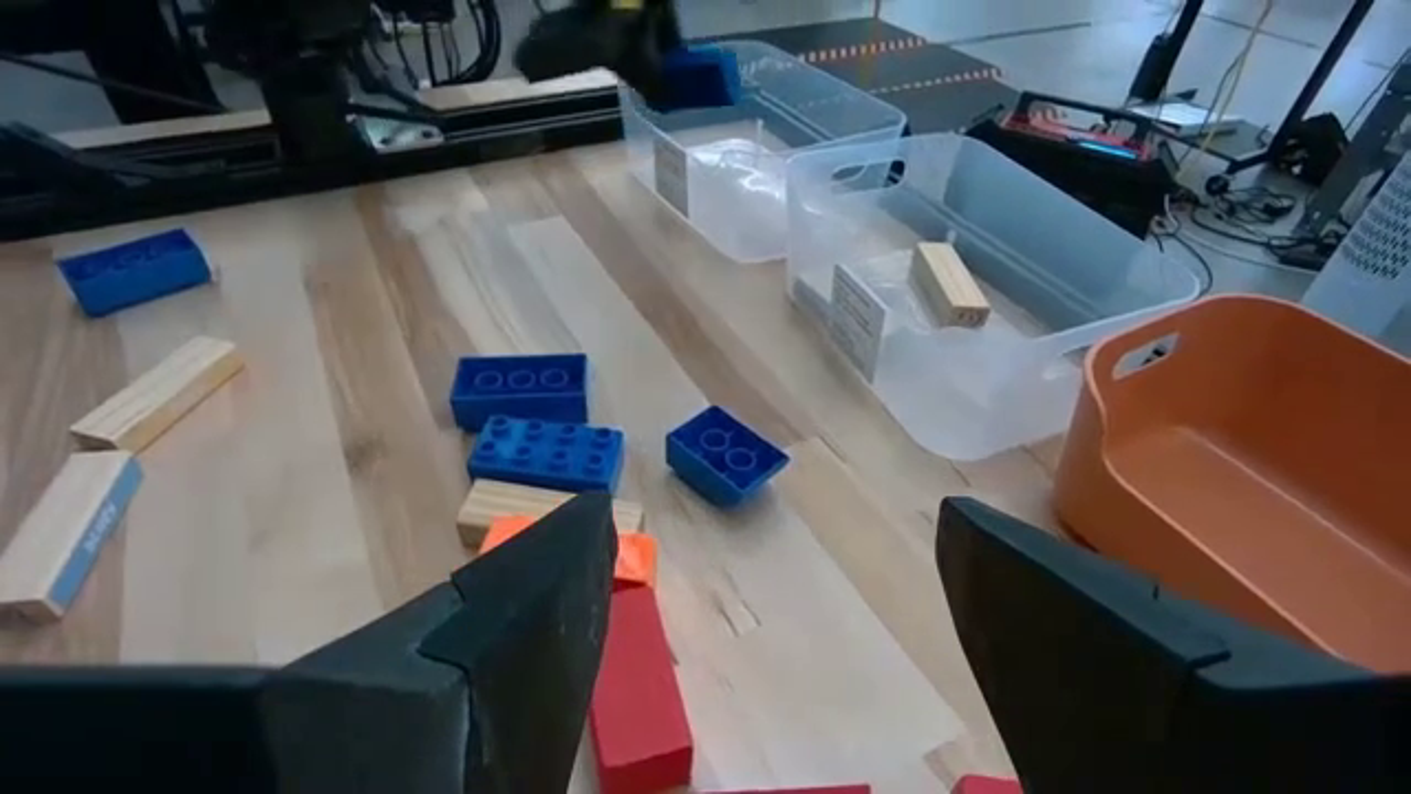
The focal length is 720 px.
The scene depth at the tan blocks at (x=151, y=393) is 34.4 cm.
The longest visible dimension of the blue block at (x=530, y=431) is 6.8 cm.
